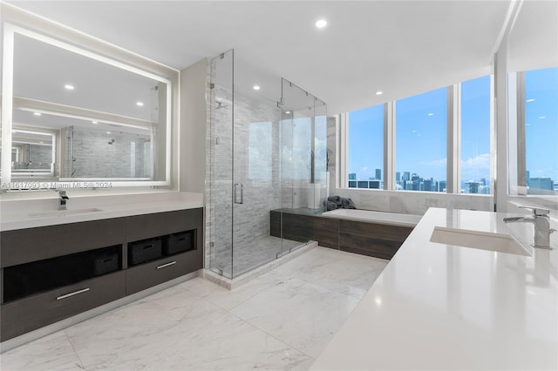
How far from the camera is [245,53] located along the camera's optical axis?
2676 mm

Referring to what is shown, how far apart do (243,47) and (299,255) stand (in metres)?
2.89

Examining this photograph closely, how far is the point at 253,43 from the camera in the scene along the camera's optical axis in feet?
8.12

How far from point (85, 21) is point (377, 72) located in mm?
3235

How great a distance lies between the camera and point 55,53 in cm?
221

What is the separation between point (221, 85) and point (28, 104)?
180 cm

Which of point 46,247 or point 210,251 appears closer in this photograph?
point 46,247

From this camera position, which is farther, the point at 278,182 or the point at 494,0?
the point at 278,182

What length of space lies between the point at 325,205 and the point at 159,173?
128 inches

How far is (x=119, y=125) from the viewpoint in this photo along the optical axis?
2691mm

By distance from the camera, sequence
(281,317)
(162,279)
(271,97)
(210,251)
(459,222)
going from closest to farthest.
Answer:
(459,222), (281,317), (162,279), (210,251), (271,97)

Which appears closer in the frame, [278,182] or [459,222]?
[459,222]

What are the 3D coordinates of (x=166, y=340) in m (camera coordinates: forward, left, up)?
(1.73, 0.84, -1.15)

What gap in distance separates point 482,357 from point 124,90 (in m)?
3.47

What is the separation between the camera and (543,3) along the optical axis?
1426 mm

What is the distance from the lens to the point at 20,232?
5.38ft

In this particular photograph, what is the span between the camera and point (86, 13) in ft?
6.59

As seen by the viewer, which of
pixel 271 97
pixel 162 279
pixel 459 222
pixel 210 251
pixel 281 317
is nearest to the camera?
pixel 459 222

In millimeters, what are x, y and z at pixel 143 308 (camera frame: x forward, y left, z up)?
(2148, 1254, -1141)

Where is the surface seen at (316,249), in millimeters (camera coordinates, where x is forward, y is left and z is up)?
(3922, -625, -1082)

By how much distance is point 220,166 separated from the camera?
300 cm

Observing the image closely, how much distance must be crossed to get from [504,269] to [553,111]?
3.62 feet

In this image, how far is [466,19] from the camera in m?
2.07
